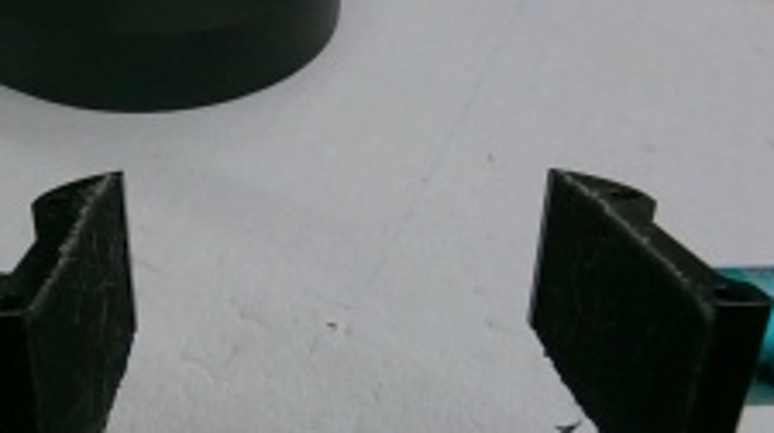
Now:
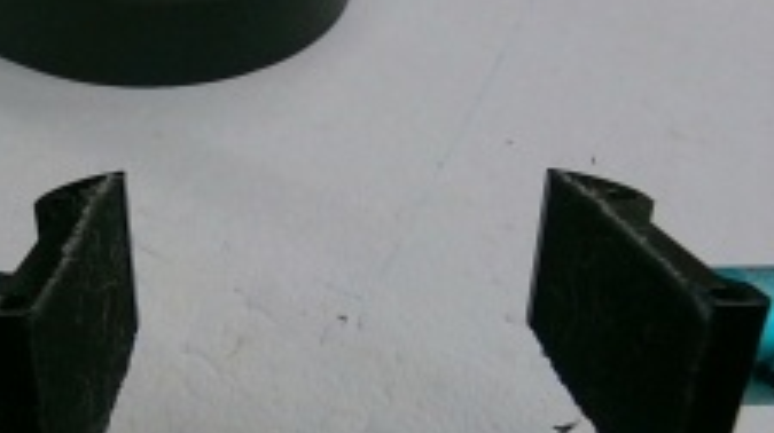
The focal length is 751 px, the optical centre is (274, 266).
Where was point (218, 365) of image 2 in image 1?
[214, 372]
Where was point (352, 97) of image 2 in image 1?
[340, 118]
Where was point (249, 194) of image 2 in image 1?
[243, 211]
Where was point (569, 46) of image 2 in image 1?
[548, 66]
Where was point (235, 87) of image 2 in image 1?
[229, 111]
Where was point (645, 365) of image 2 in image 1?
on the gripper
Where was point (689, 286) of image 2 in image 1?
on the gripper
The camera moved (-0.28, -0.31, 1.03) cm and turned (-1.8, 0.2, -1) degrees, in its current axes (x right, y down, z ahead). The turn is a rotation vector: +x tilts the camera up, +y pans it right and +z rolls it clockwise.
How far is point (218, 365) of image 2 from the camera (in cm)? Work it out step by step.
Match in image 1: (214, 372)
Lens distortion: small
Corrected for the turn = (214, 372) rotated by (1.8, -0.2, 1) degrees = (210, 347)
Disparity in y = 347 - 365 = -18 px
Pixels from centre = 347 - 266 = 81 px
Depth = (focal length * move down - pixels from centre * move ahead) / disparity = (751 * (-0.31) - 81 * 1.03) / (-18) = (-232.81 - 83.43) / (-18) = -316.24 / (-18) = 17.6 cm
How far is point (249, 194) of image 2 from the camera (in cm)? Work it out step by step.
Match in image 1: (243, 211)
Lens distortion: small
Corrected for the turn = (243, 211) rotated by (1.8, -0.2, 1) degrees = (241, 187)
Disparity in x = 241 - 249 = -8 px, too small to triangulate
Depth ~ 21.0 cm
